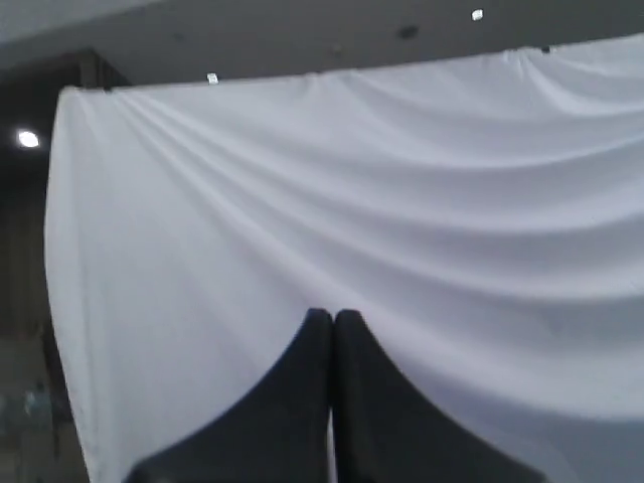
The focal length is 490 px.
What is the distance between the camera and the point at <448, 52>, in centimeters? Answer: 278.6 cm
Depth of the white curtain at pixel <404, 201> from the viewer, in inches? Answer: 44.6 in
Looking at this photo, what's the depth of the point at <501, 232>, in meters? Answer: 1.110 m
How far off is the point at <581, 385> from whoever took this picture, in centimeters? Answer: 108.1 cm
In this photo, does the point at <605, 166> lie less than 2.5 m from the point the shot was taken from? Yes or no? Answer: Yes
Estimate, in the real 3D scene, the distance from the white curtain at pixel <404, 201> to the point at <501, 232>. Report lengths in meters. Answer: 0.225 m
